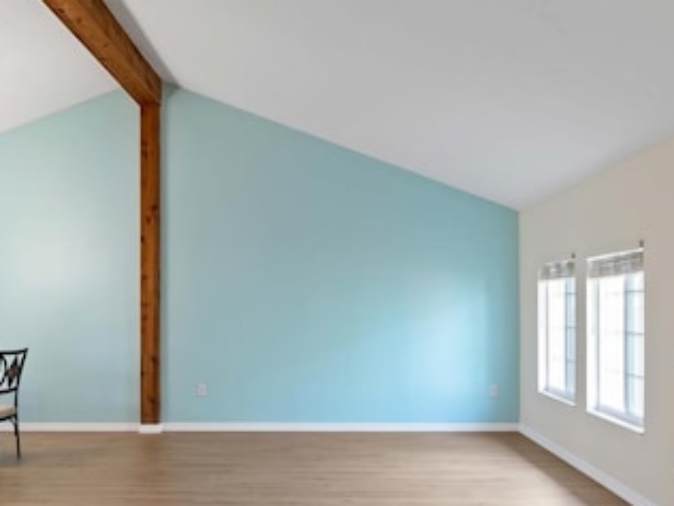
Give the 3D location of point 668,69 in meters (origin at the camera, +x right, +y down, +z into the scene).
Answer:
(1.50, -0.82, 3.20)

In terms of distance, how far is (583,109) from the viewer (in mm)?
3962

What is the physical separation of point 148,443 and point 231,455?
39.5 inches

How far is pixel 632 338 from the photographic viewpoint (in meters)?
4.46

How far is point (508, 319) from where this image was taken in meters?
6.78

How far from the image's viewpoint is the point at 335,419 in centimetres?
662

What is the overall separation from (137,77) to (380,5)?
3.07 m

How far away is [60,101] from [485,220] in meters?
4.40

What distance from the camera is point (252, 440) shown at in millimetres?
6081

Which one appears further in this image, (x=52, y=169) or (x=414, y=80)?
(x=52, y=169)

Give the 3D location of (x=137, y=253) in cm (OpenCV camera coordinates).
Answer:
(-205, 1, 676)

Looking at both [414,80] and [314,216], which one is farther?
[314,216]

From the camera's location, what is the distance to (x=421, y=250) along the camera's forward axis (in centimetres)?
684

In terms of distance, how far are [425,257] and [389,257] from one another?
14.5 inches

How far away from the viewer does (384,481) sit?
15.2ft

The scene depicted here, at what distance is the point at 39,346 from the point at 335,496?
12.7 ft

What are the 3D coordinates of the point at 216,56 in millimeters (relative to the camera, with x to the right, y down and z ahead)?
(-983, -1563, 5541)

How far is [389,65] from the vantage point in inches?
174

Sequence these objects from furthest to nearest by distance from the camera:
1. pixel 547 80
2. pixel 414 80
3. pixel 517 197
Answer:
1. pixel 517 197
2. pixel 414 80
3. pixel 547 80

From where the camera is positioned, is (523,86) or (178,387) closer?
(523,86)

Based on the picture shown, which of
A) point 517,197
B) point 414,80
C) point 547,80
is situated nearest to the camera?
point 547,80

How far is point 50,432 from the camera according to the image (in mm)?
6408

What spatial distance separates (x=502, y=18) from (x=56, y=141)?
16.6ft
